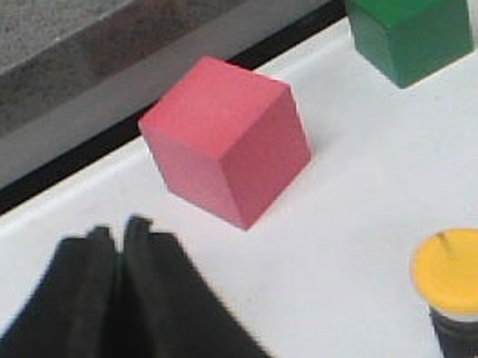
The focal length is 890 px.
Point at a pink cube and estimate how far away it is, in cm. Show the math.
Position in the image: (226, 137)
Edges: (174, 87), (284, 187)
Size in the image = √((284 - 174)² + (187 - 87)²) = 149 px
Actual size ≈ 8.1 cm
Depth = focal length × actual size / size in the image = 890 × 8.1 / 149 = 48.4 cm
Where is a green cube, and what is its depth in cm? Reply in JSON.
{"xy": [408, 8], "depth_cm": 49.0}
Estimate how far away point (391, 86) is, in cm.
52.0
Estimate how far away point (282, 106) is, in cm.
46.4
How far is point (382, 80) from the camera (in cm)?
52.4
